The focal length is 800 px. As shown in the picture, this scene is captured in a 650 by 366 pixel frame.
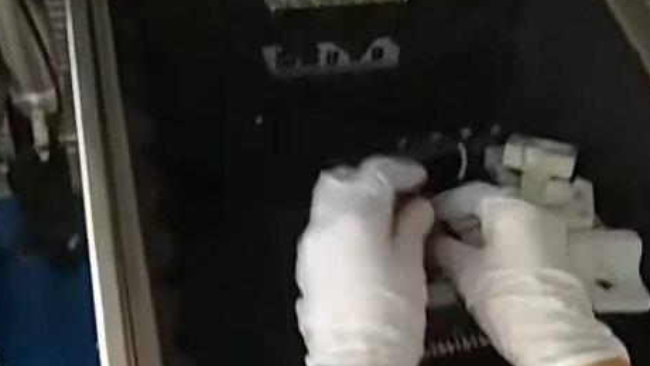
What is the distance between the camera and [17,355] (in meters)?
0.58

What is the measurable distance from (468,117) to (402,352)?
333 millimetres

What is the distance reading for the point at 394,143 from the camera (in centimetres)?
67.5

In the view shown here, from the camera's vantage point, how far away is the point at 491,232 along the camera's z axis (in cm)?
43.0

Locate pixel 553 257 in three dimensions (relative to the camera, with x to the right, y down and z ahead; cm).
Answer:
(11.9, 3.9, 41.9)

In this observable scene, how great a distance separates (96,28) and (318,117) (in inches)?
9.09

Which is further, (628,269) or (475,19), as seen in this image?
(475,19)

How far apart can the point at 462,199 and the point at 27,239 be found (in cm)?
37.7

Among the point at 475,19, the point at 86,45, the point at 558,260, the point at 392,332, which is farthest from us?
the point at 475,19

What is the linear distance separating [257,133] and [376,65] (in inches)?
4.39

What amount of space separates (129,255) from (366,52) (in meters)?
0.32

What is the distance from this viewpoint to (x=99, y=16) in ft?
1.60

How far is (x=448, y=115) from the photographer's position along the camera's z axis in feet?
2.21

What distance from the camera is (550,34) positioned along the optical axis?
0.61 meters

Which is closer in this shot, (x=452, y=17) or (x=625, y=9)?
(x=625, y=9)

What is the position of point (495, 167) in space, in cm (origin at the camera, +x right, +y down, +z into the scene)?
(12.9, -1.2, 60.8)

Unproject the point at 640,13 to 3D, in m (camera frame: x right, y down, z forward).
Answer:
(0.213, -0.114, 0.550)

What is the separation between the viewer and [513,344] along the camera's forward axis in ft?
1.29

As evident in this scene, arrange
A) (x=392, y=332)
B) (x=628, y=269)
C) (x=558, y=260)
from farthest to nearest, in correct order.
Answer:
(x=628, y=269) > (x=558, y=260) > (x=392, y=332)

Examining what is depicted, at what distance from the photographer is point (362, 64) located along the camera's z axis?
2.140ft

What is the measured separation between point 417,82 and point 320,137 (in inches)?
3.64

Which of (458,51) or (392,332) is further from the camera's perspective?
(458,51)

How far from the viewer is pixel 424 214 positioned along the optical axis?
438 millimetres
